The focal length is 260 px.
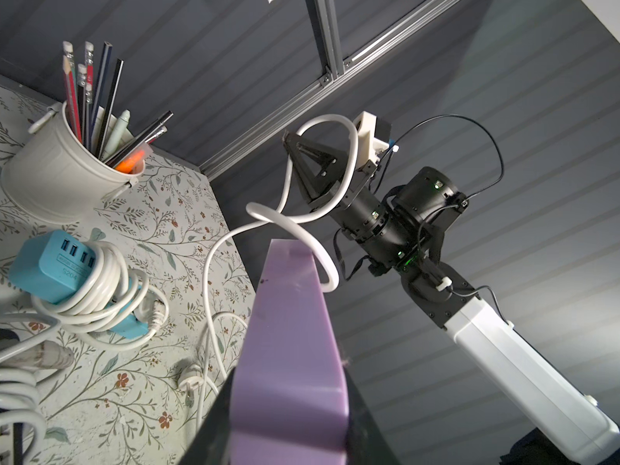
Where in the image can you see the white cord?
(316, 245)

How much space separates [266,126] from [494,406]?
32.49 inches

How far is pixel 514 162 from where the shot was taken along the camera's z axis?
62.1 centimetres

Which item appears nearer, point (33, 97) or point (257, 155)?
point (33, 97)

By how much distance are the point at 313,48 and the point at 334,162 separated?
41.1 cm

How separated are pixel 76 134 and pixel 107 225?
13.5 centimetres

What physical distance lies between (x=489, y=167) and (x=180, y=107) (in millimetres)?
696

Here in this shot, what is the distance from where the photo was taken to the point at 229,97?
583 mm

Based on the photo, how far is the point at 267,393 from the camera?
6.3cm

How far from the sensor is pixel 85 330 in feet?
0.81

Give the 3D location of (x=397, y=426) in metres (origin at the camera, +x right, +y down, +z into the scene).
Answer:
(0.204, 0.432, 0.642)

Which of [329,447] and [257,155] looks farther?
[257,155]

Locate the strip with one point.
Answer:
(292, 342)

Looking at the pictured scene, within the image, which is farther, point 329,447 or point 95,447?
point 95,447

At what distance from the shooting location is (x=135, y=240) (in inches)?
15.49

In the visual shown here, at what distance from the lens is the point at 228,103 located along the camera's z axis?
60.0 centimetres

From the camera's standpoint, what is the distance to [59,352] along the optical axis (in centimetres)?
19.3

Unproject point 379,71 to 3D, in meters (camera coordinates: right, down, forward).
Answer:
(0.174, -0.389, 0.692)

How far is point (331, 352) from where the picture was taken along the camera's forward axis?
0.08 metres
